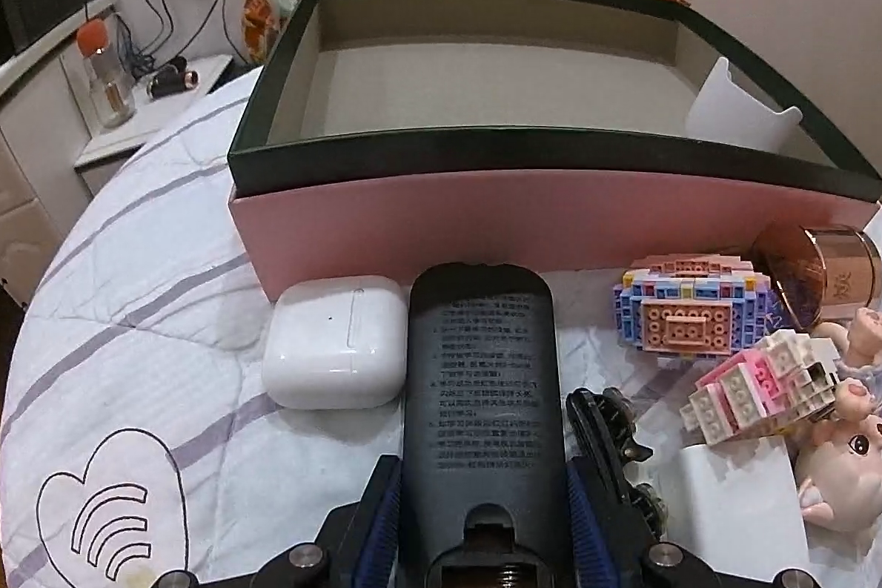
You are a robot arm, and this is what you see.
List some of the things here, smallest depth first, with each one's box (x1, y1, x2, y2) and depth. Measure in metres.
1. colorful building block toy: [680, 329, 838, 445], 0.103 m
2. white plastic piece: [720, 364, 767, 429], 0.103 m
3. white plastic piece: [757, 328, 811, 377], 0.104 m
4. white plastic piece: [656, 437, 809, 581], 0.105 m
5. white plastic piece: [809, 336, 840, 371], 0.112 m
6. white plastic piece: [681, 383, 735, 446], 0.114 m
7. white plastic piece: [262, 276, 408, 410], 0.120 m
8. colorful building block toy: [614, 254, 772, 359], 0.122 m
9. white plastic piece: [685, 56, 802, 153], 0.185 m

